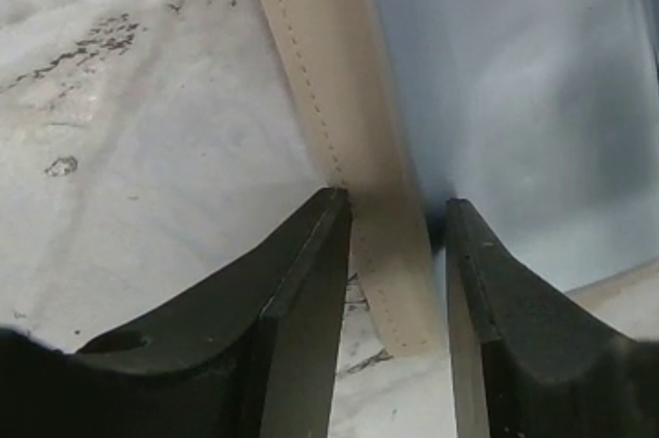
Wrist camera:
Ignoring left-right and up-down, how far ahead of the fingers along the approach axis is the beige cover at column 310, row 26? -> About 2 cm.
Looking at the gripper, is the beige cover at column 310, row 26 off to its left or its right? -> Left.
